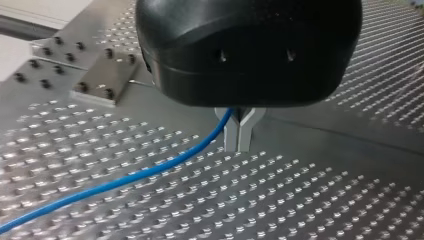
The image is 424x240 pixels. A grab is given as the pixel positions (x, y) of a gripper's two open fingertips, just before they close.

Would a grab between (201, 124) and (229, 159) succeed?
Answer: No

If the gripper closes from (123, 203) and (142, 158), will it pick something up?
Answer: No

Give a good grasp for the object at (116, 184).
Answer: [[156, 160], [174, 177]]

